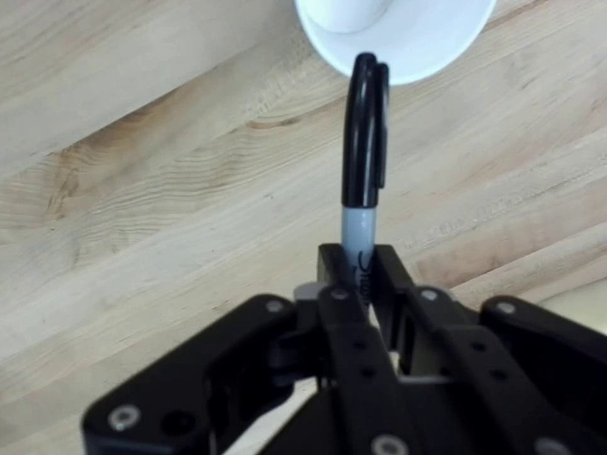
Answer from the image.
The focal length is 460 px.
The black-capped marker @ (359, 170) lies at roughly 15.4 cm from the camera.
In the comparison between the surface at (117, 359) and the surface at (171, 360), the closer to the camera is the surface at (171, 360).
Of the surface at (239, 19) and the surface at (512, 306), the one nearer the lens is the surface at (512, 306).
